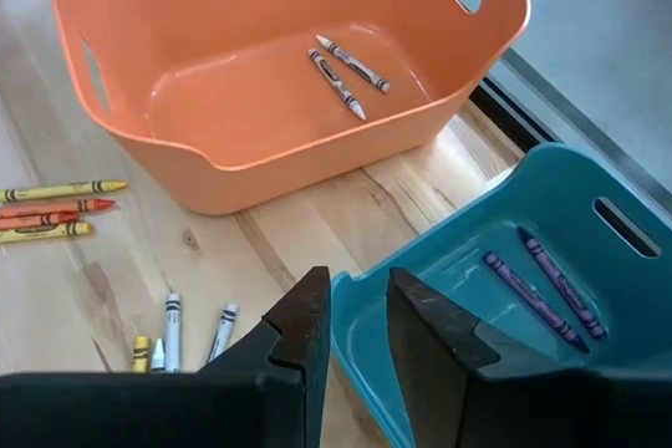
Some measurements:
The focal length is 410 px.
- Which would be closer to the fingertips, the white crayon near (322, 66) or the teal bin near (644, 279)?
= teal bin
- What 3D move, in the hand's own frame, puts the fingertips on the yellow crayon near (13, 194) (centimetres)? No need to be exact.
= left 24, down 3, forward 19
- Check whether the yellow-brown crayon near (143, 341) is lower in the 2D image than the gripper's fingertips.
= yes
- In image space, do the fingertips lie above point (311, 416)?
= yes
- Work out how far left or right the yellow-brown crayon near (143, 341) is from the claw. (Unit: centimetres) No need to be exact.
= left 13
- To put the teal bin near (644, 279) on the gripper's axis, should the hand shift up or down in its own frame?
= down
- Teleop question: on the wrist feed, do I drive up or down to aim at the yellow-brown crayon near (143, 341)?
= down
